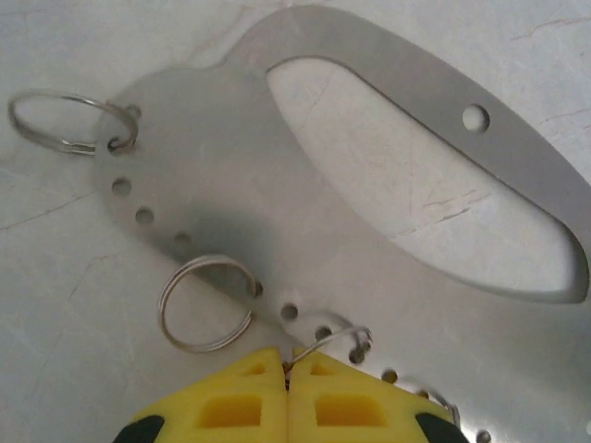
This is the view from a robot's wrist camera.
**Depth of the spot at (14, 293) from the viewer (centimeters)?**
8.5 cm

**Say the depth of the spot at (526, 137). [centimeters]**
11.3 cm

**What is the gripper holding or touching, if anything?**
The yellow gripper fingers seem to be pinching a small ring that hangs from the flat plate.

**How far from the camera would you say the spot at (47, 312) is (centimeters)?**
8.7 cm

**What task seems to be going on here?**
Handling rings on a plate with holes

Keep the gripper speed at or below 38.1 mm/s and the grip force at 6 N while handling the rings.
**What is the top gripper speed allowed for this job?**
The top gripper speed allowed is 38.1 mm/s.

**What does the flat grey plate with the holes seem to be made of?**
Metal

